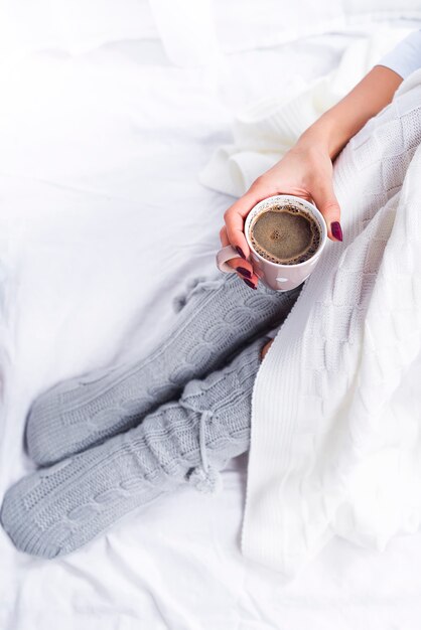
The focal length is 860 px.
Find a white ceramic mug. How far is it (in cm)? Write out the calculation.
Location: (275, 269)
Endpoints: (228, 273), (315, 206)
Size in pixels = √((315 − 228)² + (273 − 206)²) = 110 px
Physical size ≈ 10.8 cm
Distance = focal length × physical size ÷ size in pixels = 860 × 10.8 ÷ 110 = 84.4 cm
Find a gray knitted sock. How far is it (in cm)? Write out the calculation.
Location: (155, 372)
Endpoints: (28, 451), (300, 288)
Size in pixels = √((300 − 28)² + (451 − 288)²) = 317 px
Physical size ≈ 39.1 cm
Distance = focal length × physical size ÷ size in pixels = 860 × 39.1 ÷ 317 = 106.1 cm
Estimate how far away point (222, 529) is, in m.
1.027
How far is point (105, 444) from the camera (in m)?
1.064
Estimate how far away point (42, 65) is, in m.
1.302
